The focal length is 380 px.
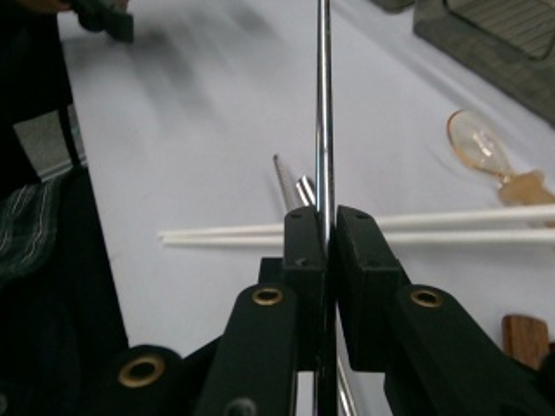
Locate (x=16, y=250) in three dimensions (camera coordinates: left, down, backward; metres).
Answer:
(0.218, 0.036, -0.318)

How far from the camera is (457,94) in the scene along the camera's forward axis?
9.68 inches

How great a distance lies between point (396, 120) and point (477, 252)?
102mm

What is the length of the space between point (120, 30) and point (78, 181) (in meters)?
0.159

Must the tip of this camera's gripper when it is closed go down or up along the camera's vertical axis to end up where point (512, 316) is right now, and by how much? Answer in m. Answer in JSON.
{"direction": "down", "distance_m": 0.036}

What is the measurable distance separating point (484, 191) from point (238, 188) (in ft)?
0.461

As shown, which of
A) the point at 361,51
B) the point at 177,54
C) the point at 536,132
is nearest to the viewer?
the point at 536,132

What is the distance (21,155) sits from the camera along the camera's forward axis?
1.415ft

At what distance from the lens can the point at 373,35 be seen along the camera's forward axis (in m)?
0.302

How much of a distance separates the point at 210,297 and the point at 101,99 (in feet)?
0.714

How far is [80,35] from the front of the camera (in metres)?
0.397

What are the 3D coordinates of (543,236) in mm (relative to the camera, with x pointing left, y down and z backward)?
(-121, 13, -166)

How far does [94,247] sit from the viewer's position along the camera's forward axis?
311 millimetres

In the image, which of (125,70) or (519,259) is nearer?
(519,259)

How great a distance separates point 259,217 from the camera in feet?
0.719

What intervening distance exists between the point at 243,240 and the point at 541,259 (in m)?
0.149

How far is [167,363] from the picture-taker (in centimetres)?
5.4

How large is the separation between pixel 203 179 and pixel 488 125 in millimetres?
180

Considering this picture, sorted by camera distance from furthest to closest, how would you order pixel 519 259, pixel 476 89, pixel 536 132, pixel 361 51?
pixel 361 51 > pixel 476 89 > pixel 536 132 > pixel 519 259

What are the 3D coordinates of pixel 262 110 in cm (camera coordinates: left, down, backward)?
(1.1, -7.1, -27.4)

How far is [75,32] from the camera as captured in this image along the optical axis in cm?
40.4

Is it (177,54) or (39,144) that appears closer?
(177,54)

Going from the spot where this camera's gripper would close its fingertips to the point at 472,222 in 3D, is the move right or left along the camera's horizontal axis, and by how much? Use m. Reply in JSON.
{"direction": "right", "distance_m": 0.087}

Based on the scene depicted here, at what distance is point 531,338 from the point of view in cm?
14.5

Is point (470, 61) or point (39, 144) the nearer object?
point (470, 61)

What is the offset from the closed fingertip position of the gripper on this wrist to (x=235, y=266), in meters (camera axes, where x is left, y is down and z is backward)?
(0.035, 0.023, -0.091)

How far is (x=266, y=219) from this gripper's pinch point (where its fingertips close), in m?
0.107
